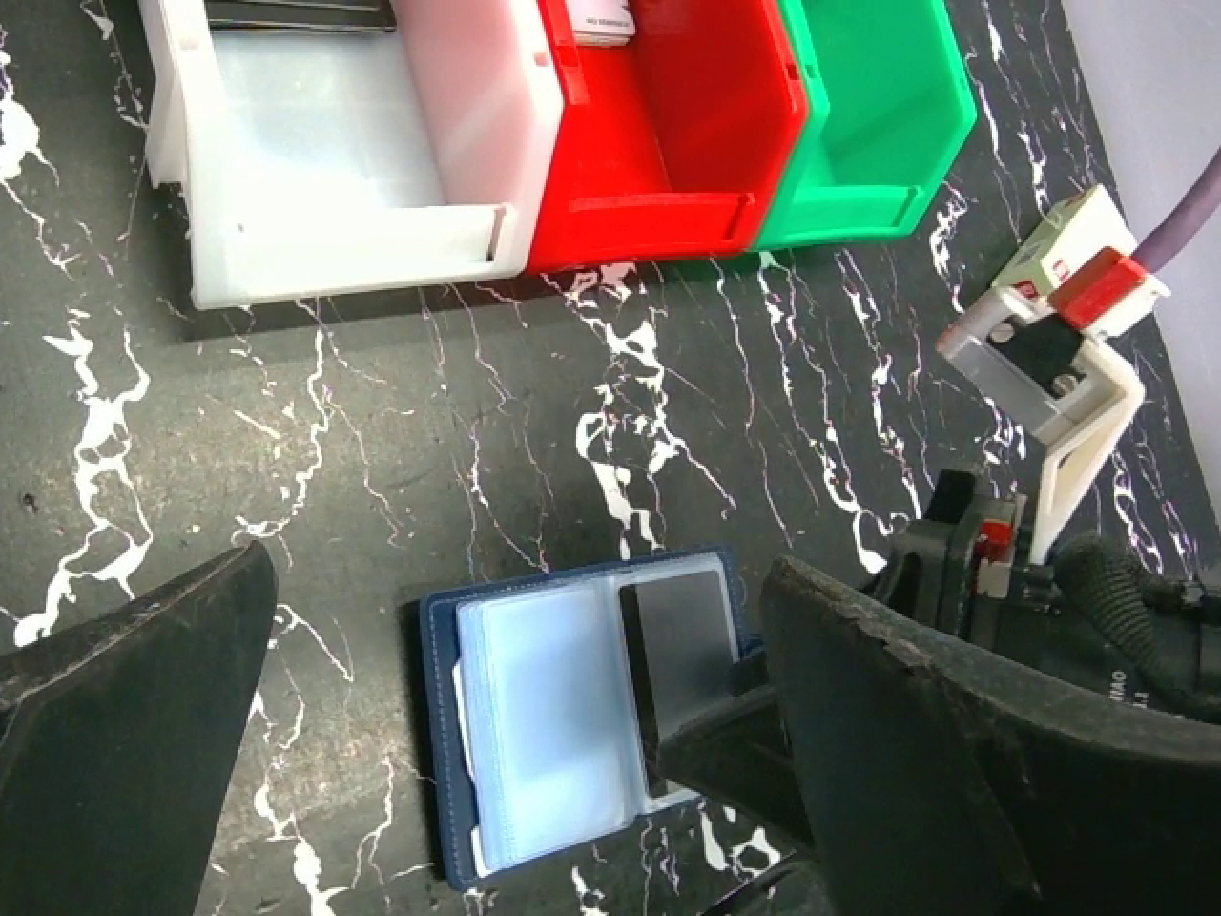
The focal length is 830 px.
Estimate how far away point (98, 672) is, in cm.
9.0
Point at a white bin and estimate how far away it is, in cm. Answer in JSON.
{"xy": [355, 147], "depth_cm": 31.8}
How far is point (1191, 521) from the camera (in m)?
0.597
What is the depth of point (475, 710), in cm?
29.4
